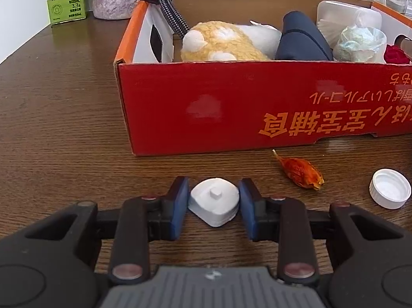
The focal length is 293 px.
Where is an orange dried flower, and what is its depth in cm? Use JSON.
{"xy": [300, 172], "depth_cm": 17.5}
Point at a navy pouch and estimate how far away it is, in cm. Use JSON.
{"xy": [299, 40], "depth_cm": 22.3}
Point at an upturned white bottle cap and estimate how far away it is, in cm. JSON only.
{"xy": [390, 187], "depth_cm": 16.3}
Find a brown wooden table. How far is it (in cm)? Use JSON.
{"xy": [21, 127], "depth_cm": 22.1}
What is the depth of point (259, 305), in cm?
4.8
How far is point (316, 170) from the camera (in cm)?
17.6
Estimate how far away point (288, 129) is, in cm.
19.5
